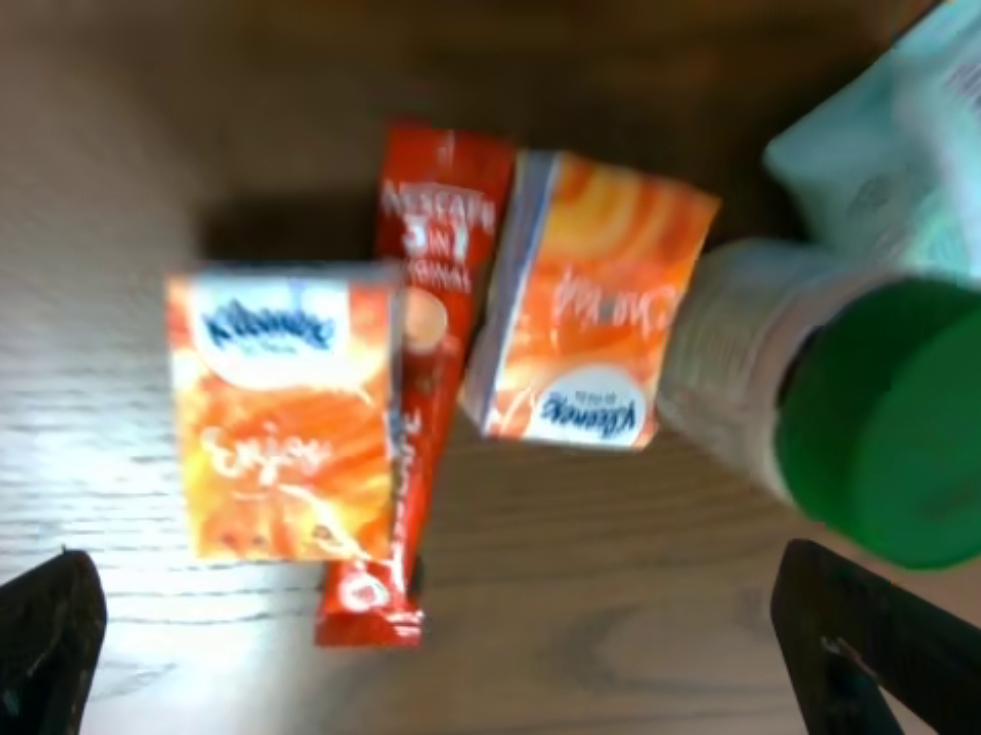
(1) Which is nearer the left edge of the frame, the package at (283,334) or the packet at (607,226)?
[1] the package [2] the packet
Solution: 1
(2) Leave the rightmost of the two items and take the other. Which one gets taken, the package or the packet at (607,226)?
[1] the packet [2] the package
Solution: 2
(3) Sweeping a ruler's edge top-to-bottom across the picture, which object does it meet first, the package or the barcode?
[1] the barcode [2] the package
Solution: 1
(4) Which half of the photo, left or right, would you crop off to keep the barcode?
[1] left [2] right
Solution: 1
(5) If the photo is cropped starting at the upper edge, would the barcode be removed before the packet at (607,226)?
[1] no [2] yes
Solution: 2
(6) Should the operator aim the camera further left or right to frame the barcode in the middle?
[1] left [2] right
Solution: 2
